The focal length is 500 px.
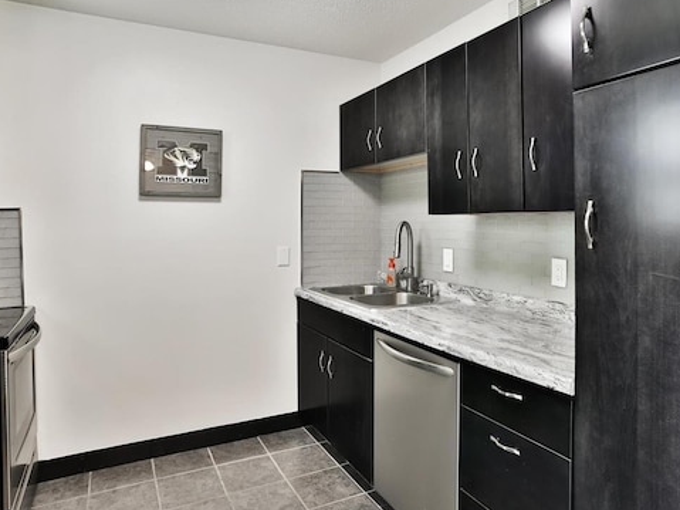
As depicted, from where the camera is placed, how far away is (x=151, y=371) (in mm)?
3071

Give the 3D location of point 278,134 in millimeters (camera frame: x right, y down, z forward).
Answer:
(-394, -792, 3309)

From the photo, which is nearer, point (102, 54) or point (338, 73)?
point (102, 54)

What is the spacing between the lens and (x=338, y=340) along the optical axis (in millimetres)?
2813

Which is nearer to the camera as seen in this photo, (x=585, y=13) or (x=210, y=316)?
(x=585, y=13)

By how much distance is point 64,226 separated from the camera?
2.84 meters

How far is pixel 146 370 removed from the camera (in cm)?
306

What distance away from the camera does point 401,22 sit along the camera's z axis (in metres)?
2.83

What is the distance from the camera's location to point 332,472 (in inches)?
111

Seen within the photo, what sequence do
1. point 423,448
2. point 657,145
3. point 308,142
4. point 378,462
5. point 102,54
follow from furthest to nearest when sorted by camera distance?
point 308,142 → point 102,54 → point 378,462 → point 423,448 → point 657,145

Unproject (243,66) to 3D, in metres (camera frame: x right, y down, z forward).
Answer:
(-0.61, -1.20, 3.20)

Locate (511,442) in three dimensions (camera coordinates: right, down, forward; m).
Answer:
(0.55, 0.59, 1.59)

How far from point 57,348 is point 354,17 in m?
2.44

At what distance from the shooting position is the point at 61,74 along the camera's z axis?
2.79 metres

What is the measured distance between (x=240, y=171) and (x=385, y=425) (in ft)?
5.83

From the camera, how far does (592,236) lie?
1236 mm

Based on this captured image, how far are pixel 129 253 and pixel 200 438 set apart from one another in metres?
1.19

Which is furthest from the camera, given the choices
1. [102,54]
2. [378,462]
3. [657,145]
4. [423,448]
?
[102,54]

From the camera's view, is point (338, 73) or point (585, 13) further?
point (338, 73)

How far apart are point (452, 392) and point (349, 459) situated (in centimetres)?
111

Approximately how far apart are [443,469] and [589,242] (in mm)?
1128

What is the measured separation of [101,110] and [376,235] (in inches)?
74.0

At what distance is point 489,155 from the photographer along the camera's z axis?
210cm
